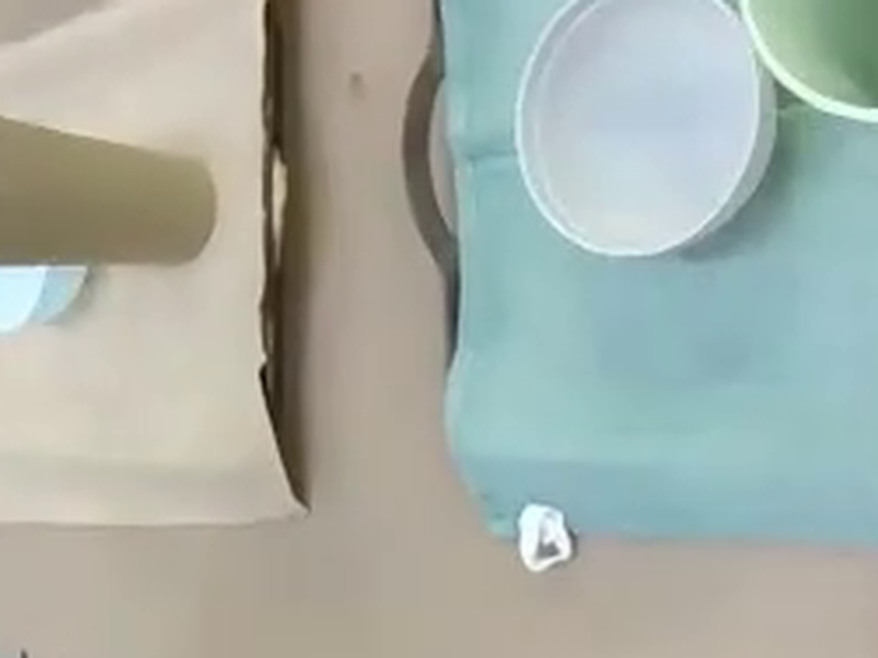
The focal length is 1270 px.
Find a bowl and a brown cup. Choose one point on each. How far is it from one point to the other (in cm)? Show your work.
Bowl: pixel (648, 106), depth ≈ 51.1 cm
Brown cup: pixel (12, 190), depth ≈ 64.4 cm
Offset across the image ≈ 30.0 cm
Depth offset = 64.4 - 51.1 = 13.3 cm
Total distance = √(offset across the image² + depth offset²) = √(30.0² + 13.3²) = 32.8 cm
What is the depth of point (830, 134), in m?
0.463
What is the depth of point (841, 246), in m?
0.464
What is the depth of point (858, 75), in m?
0.352
